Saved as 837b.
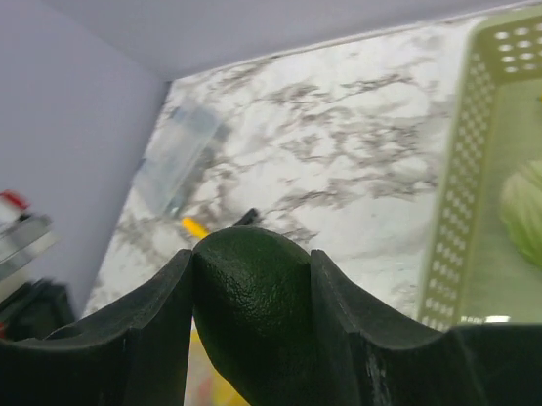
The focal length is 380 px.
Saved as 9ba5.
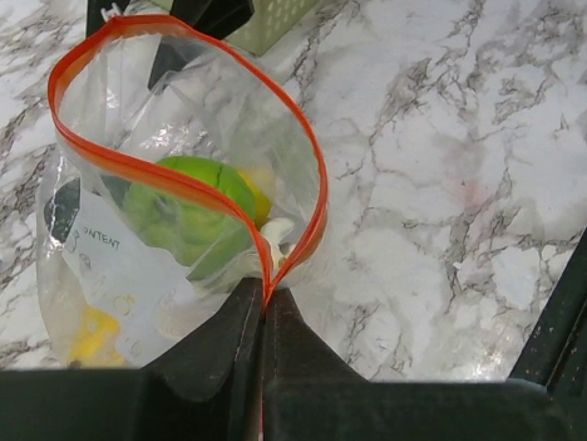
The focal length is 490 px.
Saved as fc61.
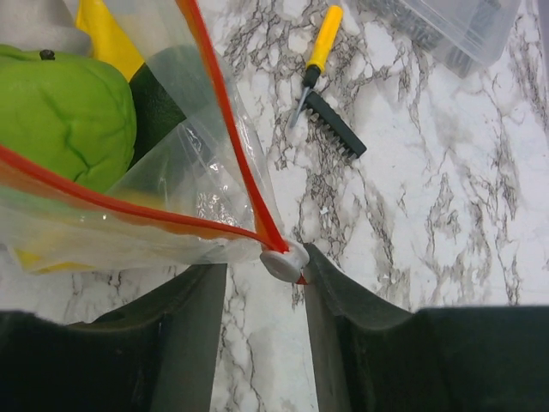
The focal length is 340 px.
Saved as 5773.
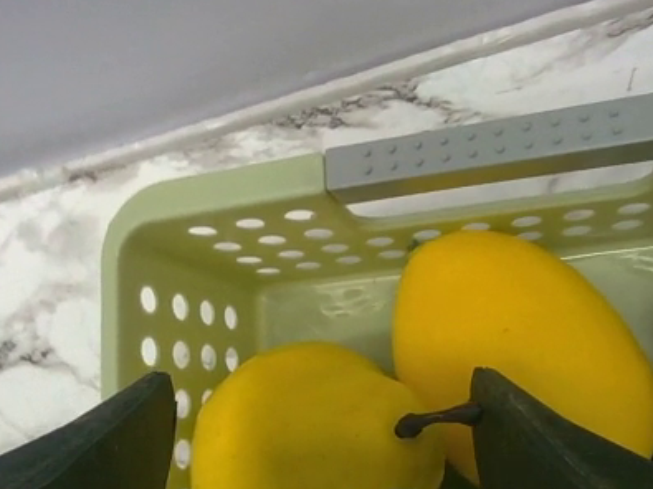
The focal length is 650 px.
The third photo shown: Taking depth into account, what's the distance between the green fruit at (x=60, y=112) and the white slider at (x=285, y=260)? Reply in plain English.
The Euclidean distance from the green fruit at (x=60, y=112) to the white slider at (x=285, y=260) measures 10.3 cm.

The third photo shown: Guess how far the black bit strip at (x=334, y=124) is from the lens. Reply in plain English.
Seen from the camera, the black bit strip at (x=334, y=124) lies at a depth of 32.1 cm.

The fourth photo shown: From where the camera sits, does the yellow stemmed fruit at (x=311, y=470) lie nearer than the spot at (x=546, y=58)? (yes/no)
Yes.

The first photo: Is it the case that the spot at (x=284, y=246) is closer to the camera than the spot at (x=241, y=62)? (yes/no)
Yes.

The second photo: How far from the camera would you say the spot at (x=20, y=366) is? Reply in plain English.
From where the picture was taken, the spot at (x=20, y=366) is about 34.3 cm away.

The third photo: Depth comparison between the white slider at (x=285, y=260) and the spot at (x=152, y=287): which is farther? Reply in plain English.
Depth comparison of the white slider at (x=285, y=260) and the spot at (x=152, y=287): the farther is the spot at (x=152, y=287).

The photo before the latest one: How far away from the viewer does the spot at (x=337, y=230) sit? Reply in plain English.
Measured from the camera, the spot at (x=337, y=230) is 31.3 cm away.

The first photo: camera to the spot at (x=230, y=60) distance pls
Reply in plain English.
Seen from the camera, the spot at (x=230, y=60) lies at a depth of 73.9 cm.

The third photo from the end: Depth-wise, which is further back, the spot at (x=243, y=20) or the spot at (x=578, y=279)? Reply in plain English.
Comparing how far the spot at (x=243, y=20) and the spot at (x=578, y=279) are from the camera, the farther is the spot at (x=578, y=279).

